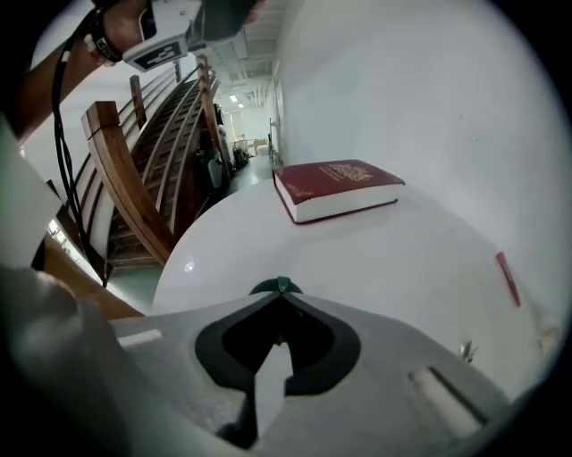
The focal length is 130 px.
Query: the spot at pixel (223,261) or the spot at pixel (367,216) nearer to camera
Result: spot at pixel (223,261)
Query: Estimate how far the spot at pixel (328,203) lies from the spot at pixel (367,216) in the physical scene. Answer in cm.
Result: 8.4
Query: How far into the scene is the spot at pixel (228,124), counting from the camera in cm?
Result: 345.4
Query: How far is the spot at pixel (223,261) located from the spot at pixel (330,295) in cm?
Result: 13.7
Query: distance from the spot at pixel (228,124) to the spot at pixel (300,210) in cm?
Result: 483.3
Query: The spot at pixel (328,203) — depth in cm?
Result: 19.4
